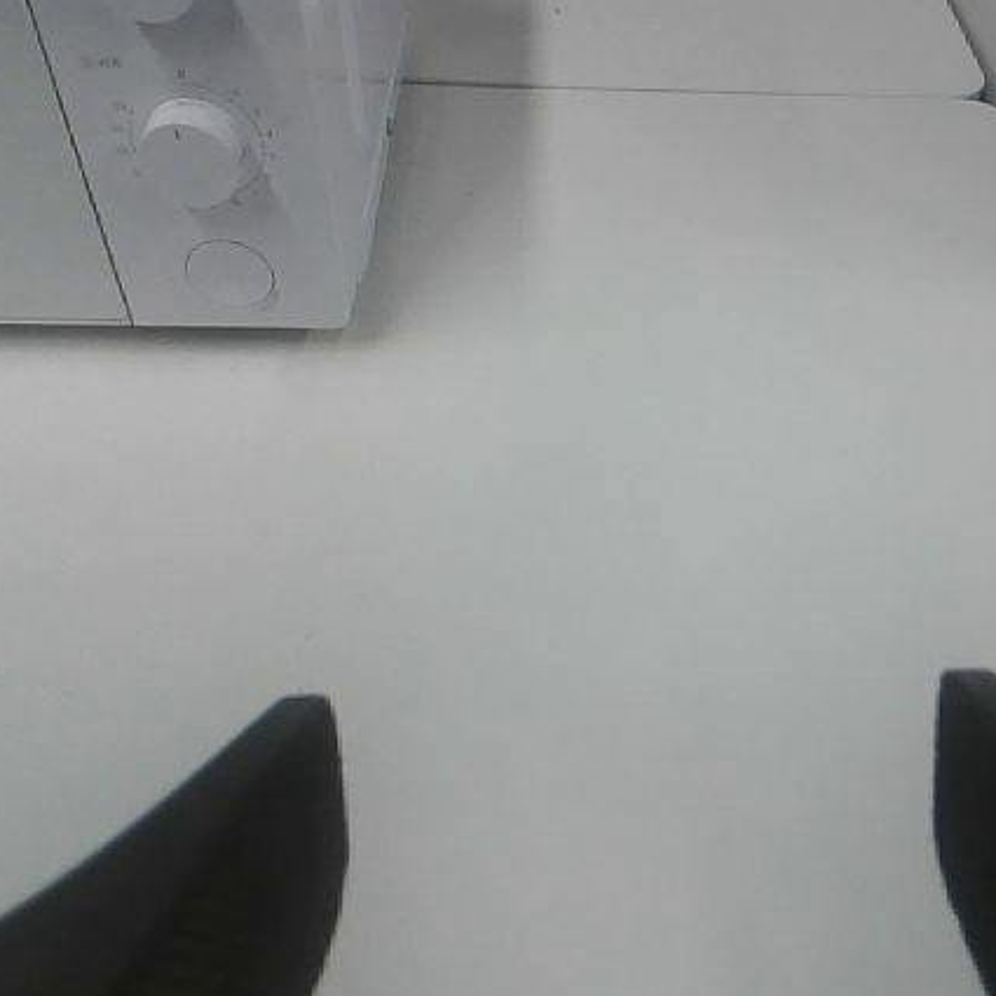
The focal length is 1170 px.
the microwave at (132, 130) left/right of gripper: left
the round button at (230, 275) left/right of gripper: left
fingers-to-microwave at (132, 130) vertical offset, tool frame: 2.9 centimetres up
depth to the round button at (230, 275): 48.9 centimetres
